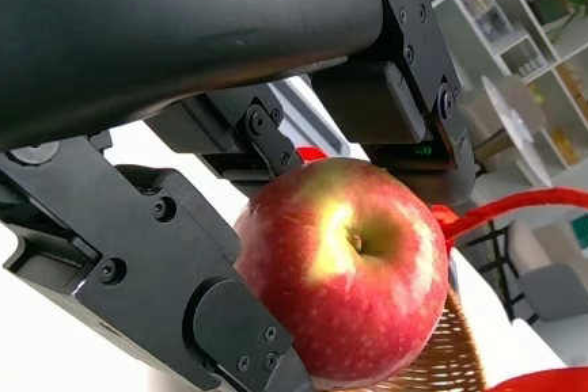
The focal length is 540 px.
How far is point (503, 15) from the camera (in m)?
3.905
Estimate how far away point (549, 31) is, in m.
3.945
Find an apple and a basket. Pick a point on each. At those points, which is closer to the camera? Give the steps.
Apple: at (344, 257), depth ≈ 13.6 cm
Basket: at (450, 372), depth ≈ 36.2 cm
Compare the depths: 13.6 < 36.2
Answer: apple
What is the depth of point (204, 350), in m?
0.097
